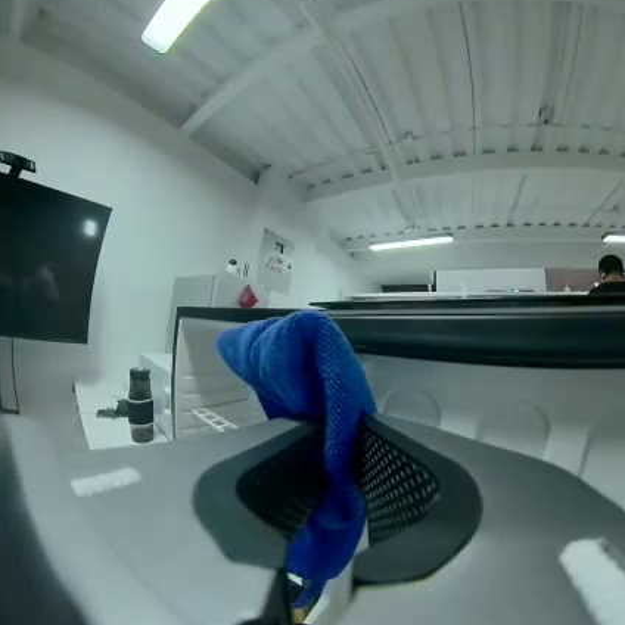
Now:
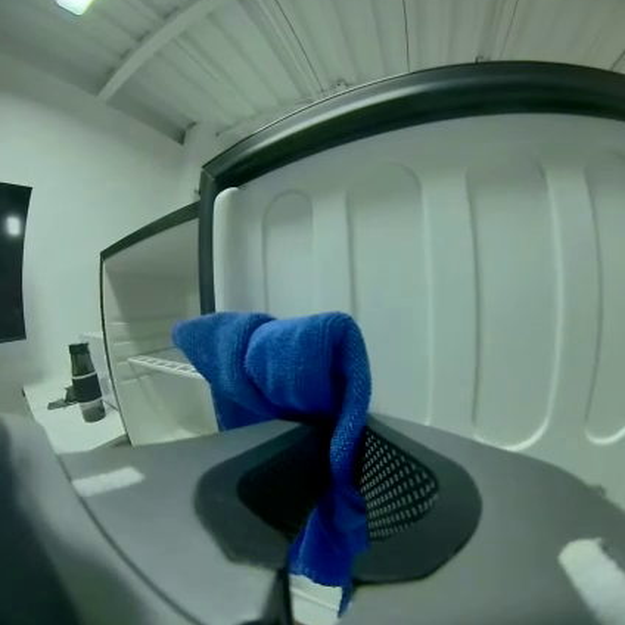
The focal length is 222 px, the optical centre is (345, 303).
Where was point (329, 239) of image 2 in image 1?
hidden
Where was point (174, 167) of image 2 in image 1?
[248, 204]
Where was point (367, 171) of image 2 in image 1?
[506, 408]
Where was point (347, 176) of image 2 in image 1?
[484, 404]
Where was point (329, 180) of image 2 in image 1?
[465, 402]
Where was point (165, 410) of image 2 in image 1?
hidden
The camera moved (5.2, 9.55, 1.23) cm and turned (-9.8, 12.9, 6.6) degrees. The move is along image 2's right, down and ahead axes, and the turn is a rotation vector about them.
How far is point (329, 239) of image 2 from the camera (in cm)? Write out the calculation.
Same point in image 1: hidden, so can't triangulate
Depth by eye ≈ 11.7 cm
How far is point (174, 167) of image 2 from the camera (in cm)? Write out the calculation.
Same point in image 1: (248, 204)
Lens distortion: too large to triangulate
Depth by eye ≈ 161.1 cm
